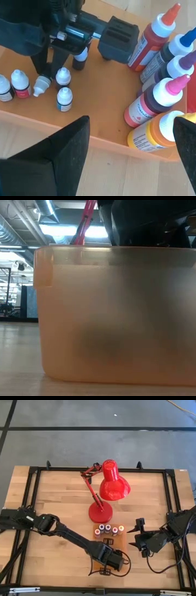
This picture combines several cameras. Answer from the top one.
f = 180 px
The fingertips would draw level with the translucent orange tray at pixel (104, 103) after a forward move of 0.140 meters.
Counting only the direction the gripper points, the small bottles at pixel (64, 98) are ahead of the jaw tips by 0.091 meters.
